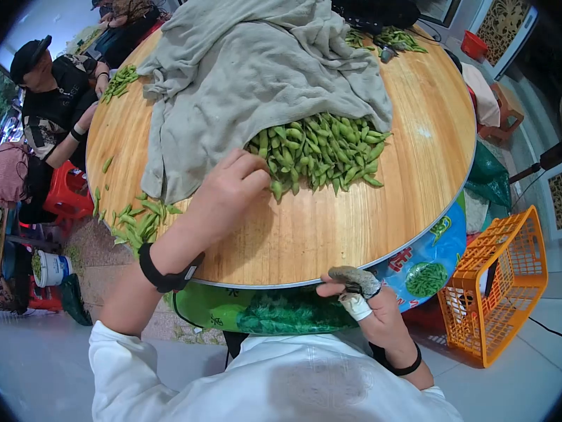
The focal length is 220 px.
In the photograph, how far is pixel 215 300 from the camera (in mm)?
382

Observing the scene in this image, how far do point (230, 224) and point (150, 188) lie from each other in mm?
225

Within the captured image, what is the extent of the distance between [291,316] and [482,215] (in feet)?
2.72

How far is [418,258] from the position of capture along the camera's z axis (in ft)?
1.28

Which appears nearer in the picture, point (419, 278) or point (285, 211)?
point (285, 211)

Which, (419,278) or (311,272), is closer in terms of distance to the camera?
(311,272)

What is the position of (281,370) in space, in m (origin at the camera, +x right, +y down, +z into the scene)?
(0.000, 0.198, 0.216)

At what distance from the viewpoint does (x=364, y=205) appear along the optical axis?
31.4 centimetres

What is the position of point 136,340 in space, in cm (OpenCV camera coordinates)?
(-20.1, 17.7, 20.9)

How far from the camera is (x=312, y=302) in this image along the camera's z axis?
0.41m

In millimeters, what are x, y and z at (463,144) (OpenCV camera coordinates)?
(385, -147, 317)

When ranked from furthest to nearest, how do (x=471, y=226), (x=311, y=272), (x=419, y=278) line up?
(x=471, y=226) > (x=419, y=278) > (x=311, y=272)

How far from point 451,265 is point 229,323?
0.46 metres

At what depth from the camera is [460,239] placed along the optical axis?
370 millimetres

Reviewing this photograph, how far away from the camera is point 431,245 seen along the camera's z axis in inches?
15.10

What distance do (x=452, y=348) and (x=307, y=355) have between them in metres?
0.59

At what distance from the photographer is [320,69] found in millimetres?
303

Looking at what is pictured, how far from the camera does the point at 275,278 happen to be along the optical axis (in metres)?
0.30

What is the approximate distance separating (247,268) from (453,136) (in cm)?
47.6

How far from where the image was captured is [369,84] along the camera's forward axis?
334 millimetres

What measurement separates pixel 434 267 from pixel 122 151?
741 mm

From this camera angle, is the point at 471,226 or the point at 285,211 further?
the point at 471,226

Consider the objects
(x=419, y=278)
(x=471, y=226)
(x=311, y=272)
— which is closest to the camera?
(x=311, y=272)
